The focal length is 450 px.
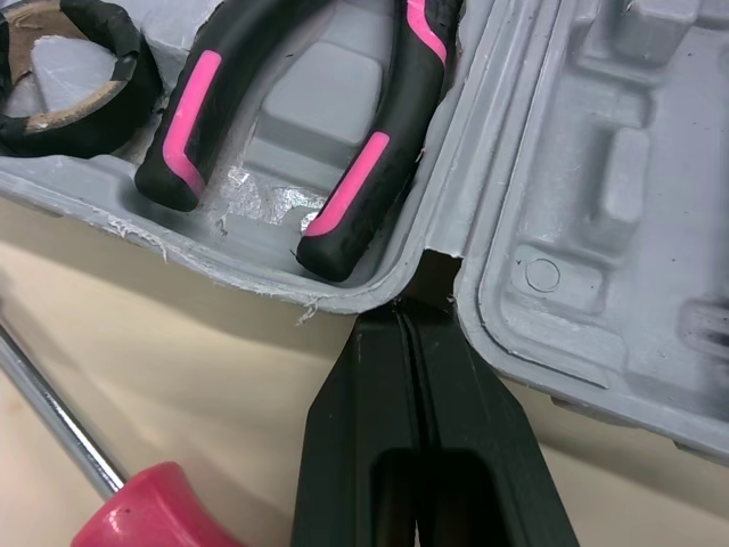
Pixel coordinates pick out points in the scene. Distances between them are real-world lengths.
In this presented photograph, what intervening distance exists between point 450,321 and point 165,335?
6.7 cm

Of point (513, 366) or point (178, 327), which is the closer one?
point (513, 366)

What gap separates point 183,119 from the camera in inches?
3.60

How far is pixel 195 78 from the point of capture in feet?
0.31

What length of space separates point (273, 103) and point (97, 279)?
61 mm

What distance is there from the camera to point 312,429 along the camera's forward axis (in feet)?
0.20

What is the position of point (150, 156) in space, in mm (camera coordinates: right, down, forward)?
(-42, -23, 89)

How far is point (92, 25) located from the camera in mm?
107

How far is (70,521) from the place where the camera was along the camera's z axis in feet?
0.31

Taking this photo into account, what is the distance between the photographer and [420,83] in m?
0.10

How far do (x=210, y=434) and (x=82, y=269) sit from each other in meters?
0.05

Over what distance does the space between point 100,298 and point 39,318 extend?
0.051 ft

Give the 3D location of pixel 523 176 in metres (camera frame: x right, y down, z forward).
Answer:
(0.035, -0.021, 0.095)

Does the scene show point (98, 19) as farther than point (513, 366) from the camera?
Yes

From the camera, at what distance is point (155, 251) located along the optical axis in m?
0.09

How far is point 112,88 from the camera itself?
0.321 feet

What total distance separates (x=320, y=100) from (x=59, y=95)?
61 millimetres

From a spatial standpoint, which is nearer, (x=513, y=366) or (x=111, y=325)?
(x=513, y=366)

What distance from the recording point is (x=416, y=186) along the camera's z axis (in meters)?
0.09

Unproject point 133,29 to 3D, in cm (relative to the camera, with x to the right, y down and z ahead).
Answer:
(-5.2, -5.6, 10.3)
